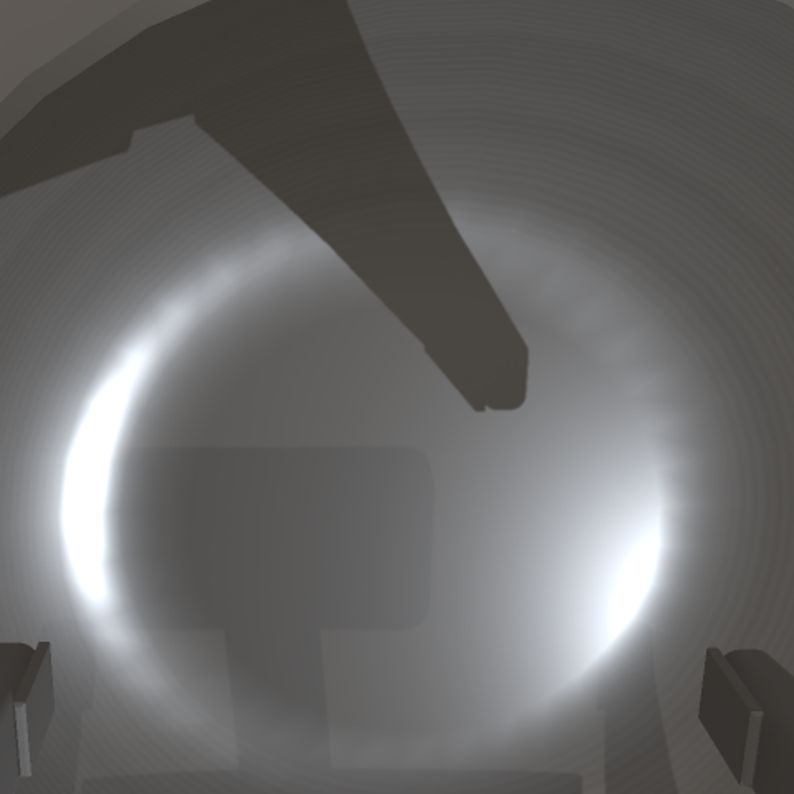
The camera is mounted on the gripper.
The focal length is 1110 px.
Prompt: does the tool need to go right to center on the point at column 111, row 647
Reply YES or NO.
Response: NO.

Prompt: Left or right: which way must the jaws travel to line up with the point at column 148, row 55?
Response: Left.

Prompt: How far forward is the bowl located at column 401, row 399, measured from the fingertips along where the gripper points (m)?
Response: 0.040 metres.

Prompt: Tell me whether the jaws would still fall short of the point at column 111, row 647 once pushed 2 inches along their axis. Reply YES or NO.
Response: NO.

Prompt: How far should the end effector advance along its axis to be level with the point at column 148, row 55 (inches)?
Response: 0.6 inches.

